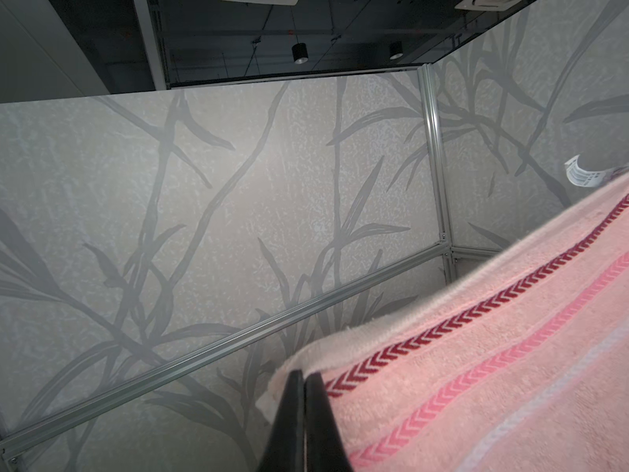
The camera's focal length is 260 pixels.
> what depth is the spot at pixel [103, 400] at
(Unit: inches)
20.9 inches.
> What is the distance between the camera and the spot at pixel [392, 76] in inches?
32.4 inches.
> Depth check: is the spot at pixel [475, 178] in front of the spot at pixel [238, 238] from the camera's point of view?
Nope.
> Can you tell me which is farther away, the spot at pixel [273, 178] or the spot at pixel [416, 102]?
The spot at pixel [416, 102].
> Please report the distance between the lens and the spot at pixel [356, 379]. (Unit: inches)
4.3 inches.
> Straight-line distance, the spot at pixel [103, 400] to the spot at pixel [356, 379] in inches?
26.4 inches.
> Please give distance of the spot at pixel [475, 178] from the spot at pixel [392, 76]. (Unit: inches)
15.4 inches.
